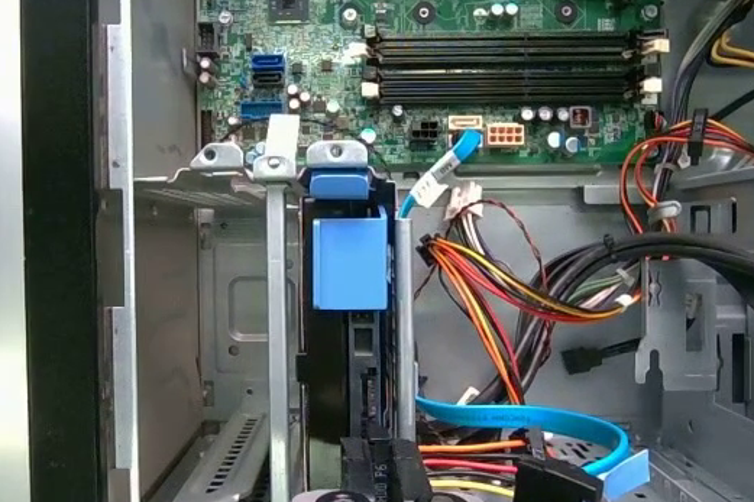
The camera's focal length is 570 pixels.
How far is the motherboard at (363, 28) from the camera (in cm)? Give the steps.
Actual size ≈ 24.2 cm
Edges: (198, 28), (657, 28)
Size in the image = 657 − 198 = 459 px
Depth = focal length × actual size ÷ size in the image = 570 × 24.2 ÷ 459 = 30.1 cm
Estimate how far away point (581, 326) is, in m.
0.317
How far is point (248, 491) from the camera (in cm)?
21.2
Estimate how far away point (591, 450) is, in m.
0.295
